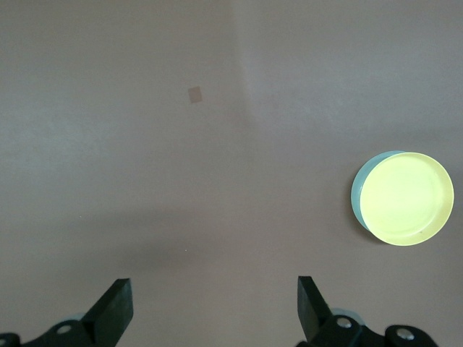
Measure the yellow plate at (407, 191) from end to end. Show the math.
Real size: about 18.1 cm
Endpoints: (364, 220), (449, 177)
Size in the image = sqrt((449 - 364)^2 + (220 - 177)^2) = 95 px
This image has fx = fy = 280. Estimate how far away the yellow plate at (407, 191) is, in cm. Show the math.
Depth = focal length * real size / size in the image = 280 * 18.1 / 95 = 53.3 cm
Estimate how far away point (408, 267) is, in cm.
59.2
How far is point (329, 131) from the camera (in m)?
0.564
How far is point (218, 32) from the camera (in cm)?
54.4
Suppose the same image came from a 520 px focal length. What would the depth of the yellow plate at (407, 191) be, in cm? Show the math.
Depth = focal length * real size / size in the image = 520 * 18.1 / 95 = 99.1 cm
